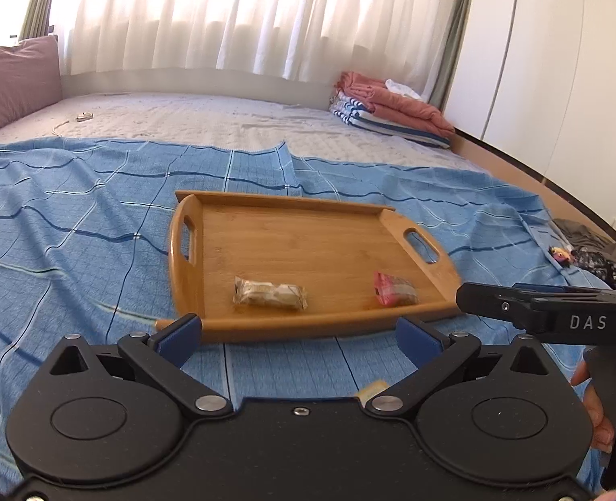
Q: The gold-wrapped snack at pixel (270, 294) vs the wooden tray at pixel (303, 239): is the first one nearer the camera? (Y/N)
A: Y
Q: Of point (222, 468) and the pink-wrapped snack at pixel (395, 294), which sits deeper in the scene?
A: the pink-wrapped snack at pixel (395, 294)
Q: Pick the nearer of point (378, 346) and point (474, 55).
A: point (378, 346)
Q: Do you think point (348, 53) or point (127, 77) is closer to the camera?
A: point (127, 77)
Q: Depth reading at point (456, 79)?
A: 1.301 m
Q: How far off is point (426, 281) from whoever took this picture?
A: 0.388 m
